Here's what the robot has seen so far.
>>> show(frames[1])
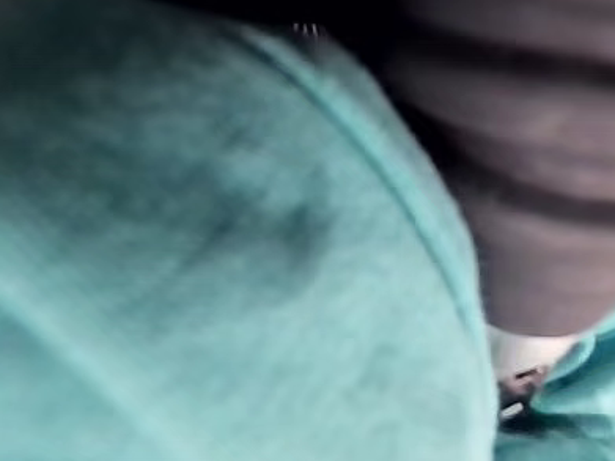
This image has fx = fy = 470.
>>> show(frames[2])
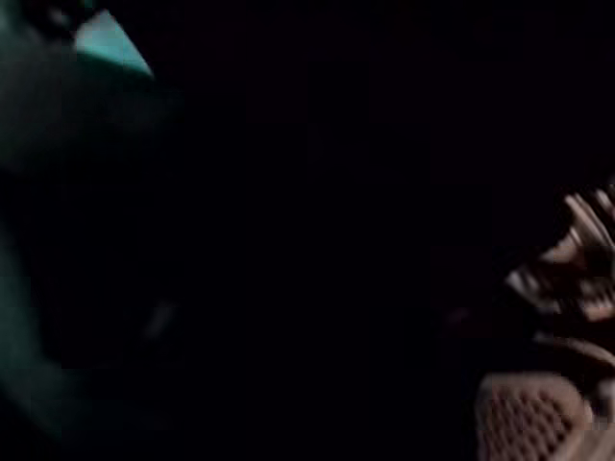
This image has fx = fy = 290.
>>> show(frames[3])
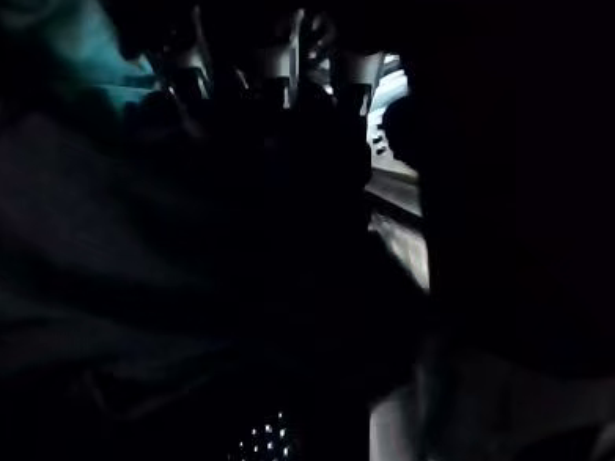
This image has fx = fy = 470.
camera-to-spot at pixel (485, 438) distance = 9.2 centimeters.
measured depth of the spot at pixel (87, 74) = 12.9 centimeters.
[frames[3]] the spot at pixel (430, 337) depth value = 10.1 centimeters.
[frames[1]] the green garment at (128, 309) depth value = 4.3 centimeters.
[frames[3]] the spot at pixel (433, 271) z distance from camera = 11.9 centimeters.
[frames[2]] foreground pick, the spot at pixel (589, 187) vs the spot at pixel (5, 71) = The spot at pixel (589, 187).
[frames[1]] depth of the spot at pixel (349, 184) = 5.2 centimeters.
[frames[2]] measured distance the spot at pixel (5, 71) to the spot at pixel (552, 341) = 25.7 centimeters.
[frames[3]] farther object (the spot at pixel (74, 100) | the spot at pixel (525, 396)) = The spot at pixel (74, 100).
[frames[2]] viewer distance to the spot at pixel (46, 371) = 11.9 centimeters.
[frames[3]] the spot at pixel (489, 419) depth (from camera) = 9.0 centimeters.
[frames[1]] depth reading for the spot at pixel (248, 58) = 4.8 centimeters.
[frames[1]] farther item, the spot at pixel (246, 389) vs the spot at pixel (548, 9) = The spot at pixel (548, 9).
